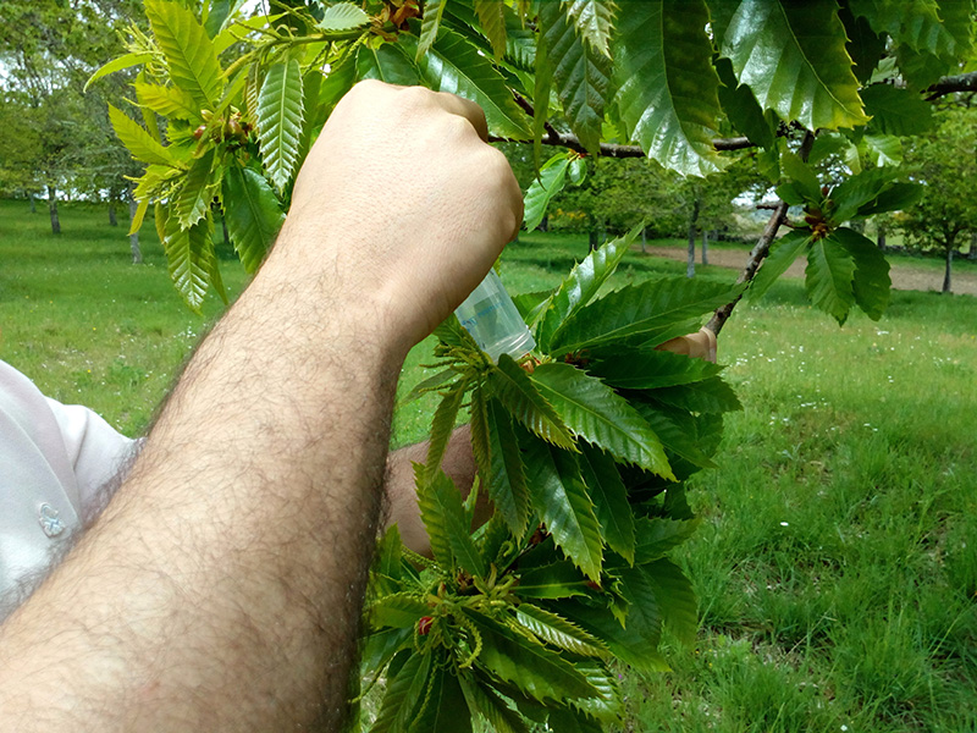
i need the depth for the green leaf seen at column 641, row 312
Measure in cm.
I'd say 49.6 centimetres.
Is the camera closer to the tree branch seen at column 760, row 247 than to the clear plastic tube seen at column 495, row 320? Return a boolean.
False
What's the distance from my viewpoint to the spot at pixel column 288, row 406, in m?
Close to 0.393 metres.
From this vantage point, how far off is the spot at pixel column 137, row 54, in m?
Its depth is about 0.513 metres.
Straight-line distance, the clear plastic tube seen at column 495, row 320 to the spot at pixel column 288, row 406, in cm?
It comes to 15.2 centimetres.
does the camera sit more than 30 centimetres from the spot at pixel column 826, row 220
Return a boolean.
True
